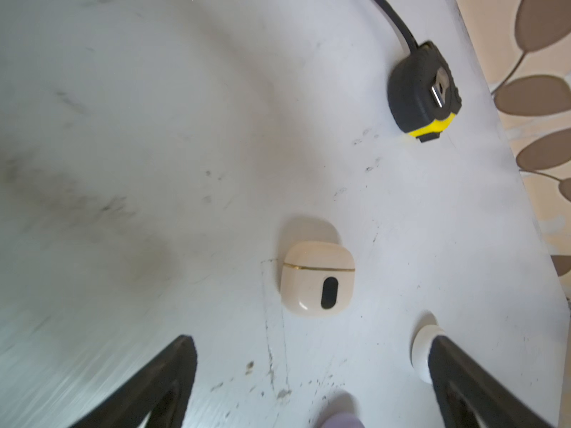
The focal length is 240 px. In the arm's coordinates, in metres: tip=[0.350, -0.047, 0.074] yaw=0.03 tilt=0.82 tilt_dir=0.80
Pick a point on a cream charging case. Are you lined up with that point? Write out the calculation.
Cream charging case: pixel (317, 277)
Where the gripper would land if it went straight down: (250, 308)
Error right in the image ~ 0.033 m
Error up in the image ~ 0.017 m
Image right, in the arm's axes = (cos(yaw), sin(yaw)) = (cos(0.03), sin(0.03)) = (1.000, 0.030)
Image up, in the arm's axes = (-sin(yaw), cos(yaw)) = (-0.030, 1.000)
Move = error right * image right + error up * image up = 0.033 * (1.000, 0.030) + 0.017 * (-0.030, 1.000) = (0.032, 0.018) m
Goal = tip + move = (0.350, -0.047) + (0.032, 0.018) = (0.382, -0.029) m
Length of the move = sqrt(0.032**2 + 0.018**2) = 0.037 m
Lined up (within 0.02 m)? 0.037 >= 0.02, so no
